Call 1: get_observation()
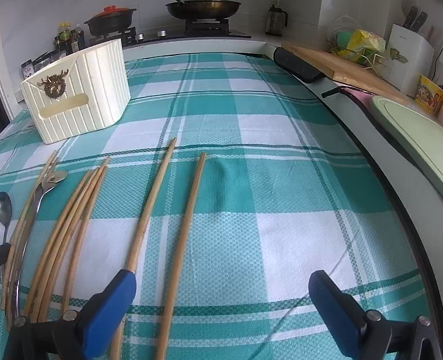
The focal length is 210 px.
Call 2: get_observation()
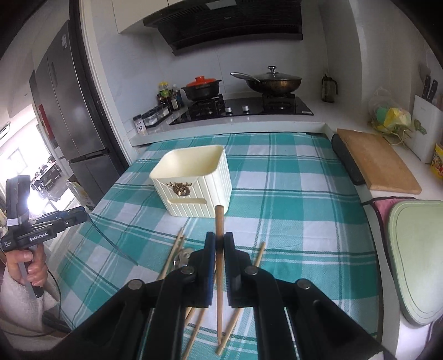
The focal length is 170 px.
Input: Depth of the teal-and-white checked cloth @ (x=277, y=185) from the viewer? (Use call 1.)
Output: Approximately 7.8 inches.
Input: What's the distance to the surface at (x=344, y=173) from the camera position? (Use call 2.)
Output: Approximately 16.2 inches.
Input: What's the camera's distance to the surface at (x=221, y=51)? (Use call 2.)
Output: Approximately 35.5 inches.
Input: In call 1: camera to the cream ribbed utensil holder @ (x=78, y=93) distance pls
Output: Approximately 8.9 inches.
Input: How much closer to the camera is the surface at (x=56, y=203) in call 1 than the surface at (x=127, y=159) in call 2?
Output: 28.7 inches.
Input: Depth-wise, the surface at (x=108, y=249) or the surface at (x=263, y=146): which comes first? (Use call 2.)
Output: The surface at (x=108, y=249).
